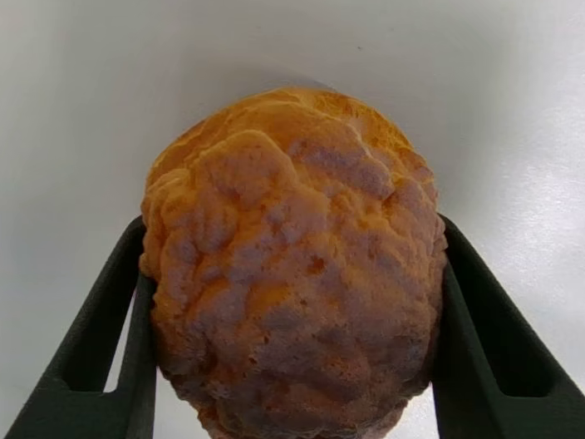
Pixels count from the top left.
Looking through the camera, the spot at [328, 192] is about 96 millimeters away.
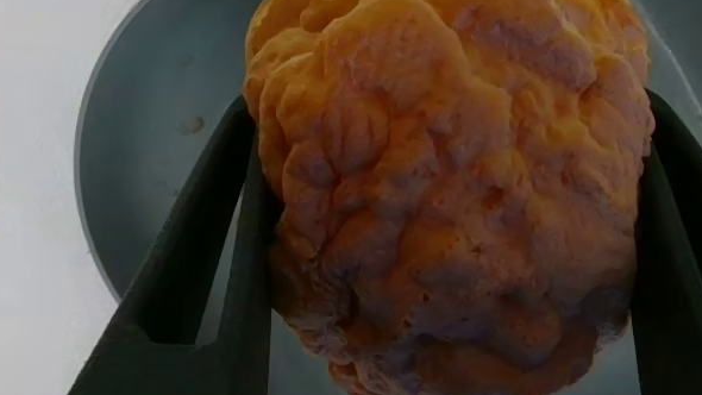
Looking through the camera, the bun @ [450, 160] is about 94 millimeters away.
